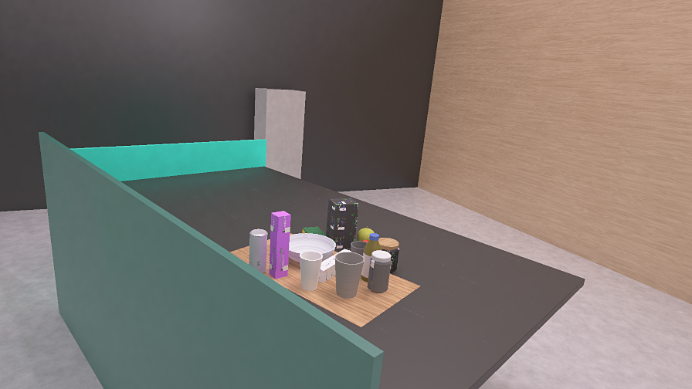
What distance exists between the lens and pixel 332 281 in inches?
50.60

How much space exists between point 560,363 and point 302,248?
1494mm

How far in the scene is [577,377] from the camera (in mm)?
1963

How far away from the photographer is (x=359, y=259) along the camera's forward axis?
3.995 feet

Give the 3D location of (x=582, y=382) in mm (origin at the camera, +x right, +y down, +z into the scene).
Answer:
(1102, 875, 1929)

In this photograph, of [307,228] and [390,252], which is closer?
[390,252]

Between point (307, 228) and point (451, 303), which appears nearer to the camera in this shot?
point (451, 303)

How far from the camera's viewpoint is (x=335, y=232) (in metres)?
1.510

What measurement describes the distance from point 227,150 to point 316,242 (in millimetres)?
1285

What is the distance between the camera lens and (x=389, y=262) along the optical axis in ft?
4.011

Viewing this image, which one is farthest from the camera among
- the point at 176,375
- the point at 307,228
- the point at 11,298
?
the point at 11,298

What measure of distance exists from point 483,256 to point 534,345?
0.942 meters

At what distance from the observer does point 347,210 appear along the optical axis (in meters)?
1.504

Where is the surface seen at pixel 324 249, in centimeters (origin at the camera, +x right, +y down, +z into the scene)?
(-7.5, 19.5, 146.3)

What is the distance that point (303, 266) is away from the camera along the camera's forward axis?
119.3 cm

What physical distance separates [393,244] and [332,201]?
29.3cm

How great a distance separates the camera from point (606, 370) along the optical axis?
203.3 centimetres
